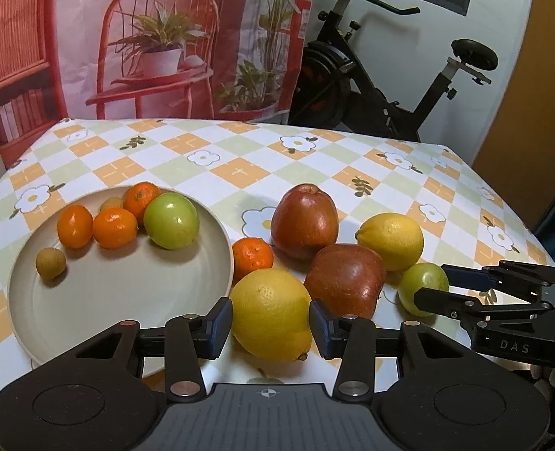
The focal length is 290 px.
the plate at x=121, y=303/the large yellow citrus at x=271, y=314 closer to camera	The large yellow citrus.
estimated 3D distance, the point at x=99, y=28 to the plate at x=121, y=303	28.6 in.
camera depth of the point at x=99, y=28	19.5 in.
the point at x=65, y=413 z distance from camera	1.5 in.
